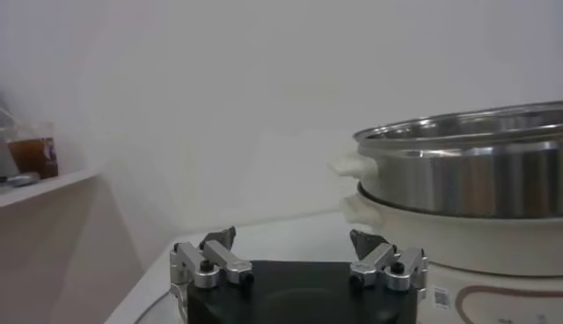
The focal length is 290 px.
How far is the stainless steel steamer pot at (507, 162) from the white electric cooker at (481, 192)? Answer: ~0.031 meters
